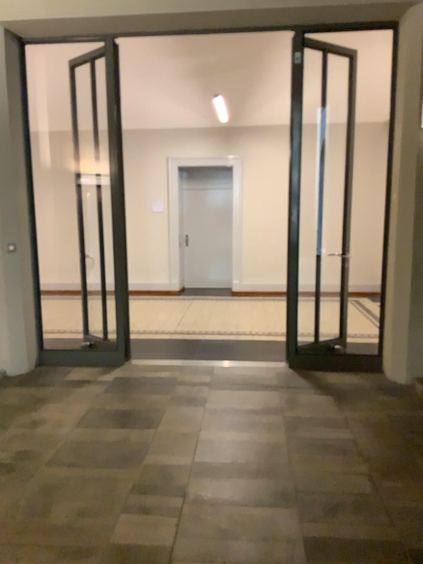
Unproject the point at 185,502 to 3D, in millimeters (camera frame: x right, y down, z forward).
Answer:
(-136, 1203, 2461)

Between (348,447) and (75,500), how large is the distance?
171cm

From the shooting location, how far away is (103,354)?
15.6 feet

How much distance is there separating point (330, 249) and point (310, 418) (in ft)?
6.61

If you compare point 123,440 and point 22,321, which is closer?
point 123,440

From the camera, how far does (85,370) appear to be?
4.48m

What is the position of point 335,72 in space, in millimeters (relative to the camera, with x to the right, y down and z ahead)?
(1216, -1988, 4535)

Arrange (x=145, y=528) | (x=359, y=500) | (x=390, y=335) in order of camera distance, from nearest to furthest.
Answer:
(x=145, y=528) → (x=359, y=500) → (x=390, y=335)

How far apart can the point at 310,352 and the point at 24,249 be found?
2.96 meters

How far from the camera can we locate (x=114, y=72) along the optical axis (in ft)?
14.1

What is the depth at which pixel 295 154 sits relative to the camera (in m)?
4.36

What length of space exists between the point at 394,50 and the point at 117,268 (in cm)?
312

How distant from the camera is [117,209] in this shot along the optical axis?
4520 millimetres

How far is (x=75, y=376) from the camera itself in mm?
4320

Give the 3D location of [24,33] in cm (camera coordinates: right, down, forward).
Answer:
(-158, -206, 393)

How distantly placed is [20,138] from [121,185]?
98cm

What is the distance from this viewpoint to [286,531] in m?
2.23

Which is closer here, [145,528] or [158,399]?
[145,528]

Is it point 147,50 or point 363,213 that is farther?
point 363,213

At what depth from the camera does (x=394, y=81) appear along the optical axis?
390cm

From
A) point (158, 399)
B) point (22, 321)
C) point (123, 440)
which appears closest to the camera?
point (123, 440)

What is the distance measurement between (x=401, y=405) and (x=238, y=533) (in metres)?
1.99

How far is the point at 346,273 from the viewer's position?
4.82m
